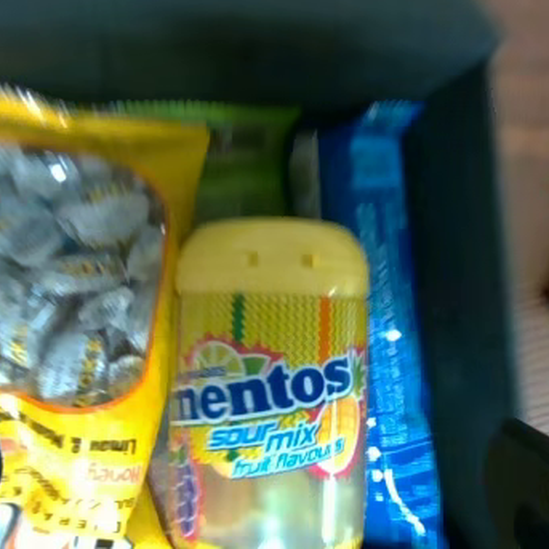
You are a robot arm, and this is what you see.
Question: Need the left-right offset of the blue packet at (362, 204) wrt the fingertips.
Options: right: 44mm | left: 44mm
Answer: right: 44mm

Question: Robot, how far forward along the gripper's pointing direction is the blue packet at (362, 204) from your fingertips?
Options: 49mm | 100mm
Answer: 100mm

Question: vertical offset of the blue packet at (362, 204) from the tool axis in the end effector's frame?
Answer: up: 11mm

